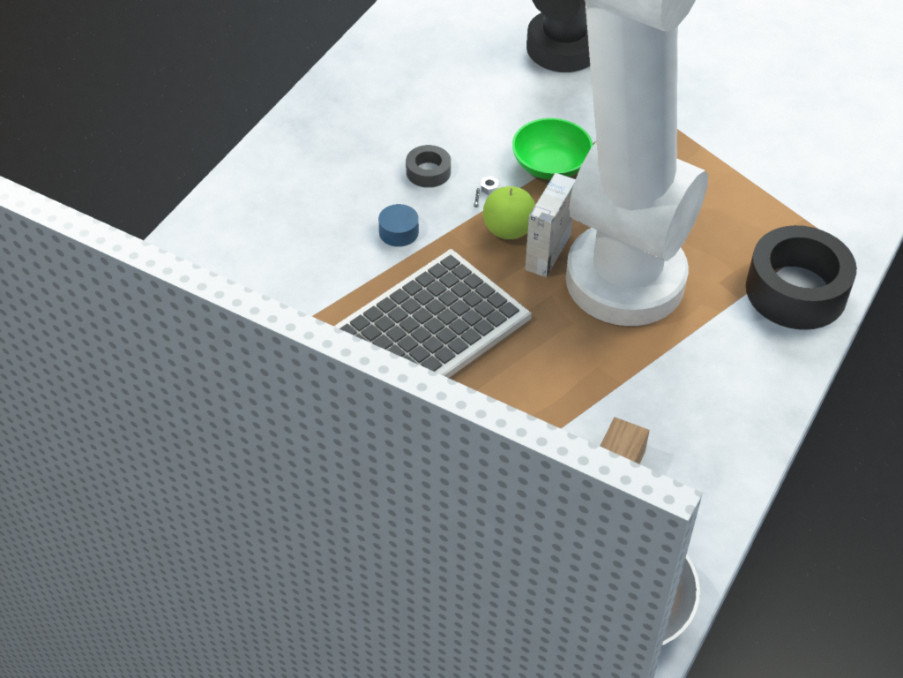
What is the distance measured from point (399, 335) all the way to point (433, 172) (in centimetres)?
25.2

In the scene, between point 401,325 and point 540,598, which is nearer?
point 540,598

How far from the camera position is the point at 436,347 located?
1520 mm

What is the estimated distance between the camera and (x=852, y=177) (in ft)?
5.641

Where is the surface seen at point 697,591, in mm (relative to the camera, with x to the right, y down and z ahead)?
(227, 232, 1314)

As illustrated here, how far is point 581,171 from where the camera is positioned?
4.826ft

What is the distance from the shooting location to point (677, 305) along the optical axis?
1576 millimetres

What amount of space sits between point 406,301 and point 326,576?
1.893ft

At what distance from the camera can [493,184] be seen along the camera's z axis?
5.574 feet

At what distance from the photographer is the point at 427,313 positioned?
5.085ft

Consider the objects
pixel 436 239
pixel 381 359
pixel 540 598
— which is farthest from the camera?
pixel 436 239

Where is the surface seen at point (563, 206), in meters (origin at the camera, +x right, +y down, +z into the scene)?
(0.123, -0.146, 1.564)

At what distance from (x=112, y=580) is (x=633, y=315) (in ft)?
2.041

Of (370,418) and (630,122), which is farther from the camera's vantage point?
(630,122)

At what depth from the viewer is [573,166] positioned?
1.718 m

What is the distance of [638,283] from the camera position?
155.0cm

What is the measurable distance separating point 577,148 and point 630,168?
35.4 centimetres
